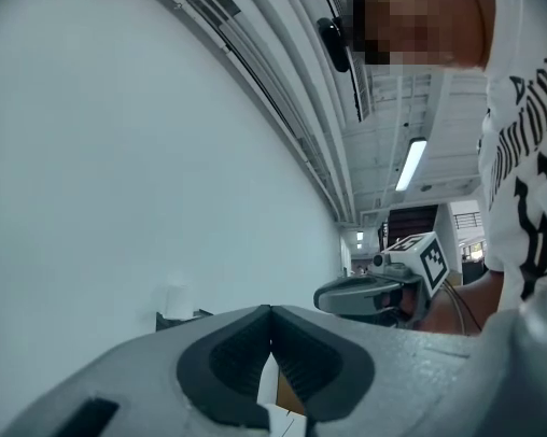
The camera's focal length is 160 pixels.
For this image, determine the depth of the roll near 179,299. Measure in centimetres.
45.5 centimetres
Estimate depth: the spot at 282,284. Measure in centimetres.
115.7 centimetres
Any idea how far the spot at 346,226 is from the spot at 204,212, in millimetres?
4071 millimetres
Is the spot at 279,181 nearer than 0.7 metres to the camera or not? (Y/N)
N
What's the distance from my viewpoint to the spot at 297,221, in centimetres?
157.2 centimetres
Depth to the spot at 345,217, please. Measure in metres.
3.570 metres
